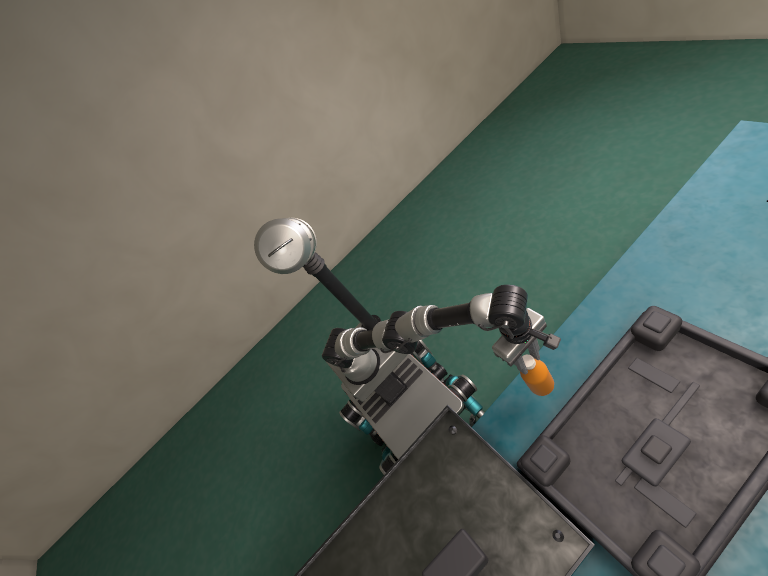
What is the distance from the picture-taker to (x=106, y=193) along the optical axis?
206.8cm

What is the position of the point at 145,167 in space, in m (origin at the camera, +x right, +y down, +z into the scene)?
(-1.383, -0.699, 2.120)

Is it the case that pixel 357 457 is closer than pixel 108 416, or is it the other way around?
pixel 357 457

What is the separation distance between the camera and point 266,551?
6.805 ft

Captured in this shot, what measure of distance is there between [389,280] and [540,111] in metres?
2.013

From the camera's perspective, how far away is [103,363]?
2466mm

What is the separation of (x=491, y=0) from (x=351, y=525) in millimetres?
3705

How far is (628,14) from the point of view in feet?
9.972

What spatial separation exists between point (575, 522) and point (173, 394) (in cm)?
287.9

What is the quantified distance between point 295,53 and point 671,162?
8.158ft

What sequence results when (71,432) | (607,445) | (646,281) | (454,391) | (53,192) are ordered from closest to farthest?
(607,445) < (646,281) < (454,391) < (53,192) < (71,432)

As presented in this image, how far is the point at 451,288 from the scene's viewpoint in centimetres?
253.8

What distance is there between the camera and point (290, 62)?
2314 millimetres

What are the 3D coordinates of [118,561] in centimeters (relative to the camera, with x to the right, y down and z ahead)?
(-180.4, 185.8, 248.4)

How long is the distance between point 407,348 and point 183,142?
6.596 feet

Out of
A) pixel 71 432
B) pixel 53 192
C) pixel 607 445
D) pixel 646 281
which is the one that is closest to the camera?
pixel 607 445

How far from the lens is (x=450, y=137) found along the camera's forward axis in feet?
10.983

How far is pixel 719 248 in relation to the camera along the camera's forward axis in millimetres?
1232

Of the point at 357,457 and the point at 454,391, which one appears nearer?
the point at 454,391

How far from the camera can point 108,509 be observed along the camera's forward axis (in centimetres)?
279.5

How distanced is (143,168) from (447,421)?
7.073 ft

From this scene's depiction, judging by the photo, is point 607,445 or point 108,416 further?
point 108,416

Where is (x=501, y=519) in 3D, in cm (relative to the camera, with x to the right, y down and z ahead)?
(34.0, 66.9, 105.7)
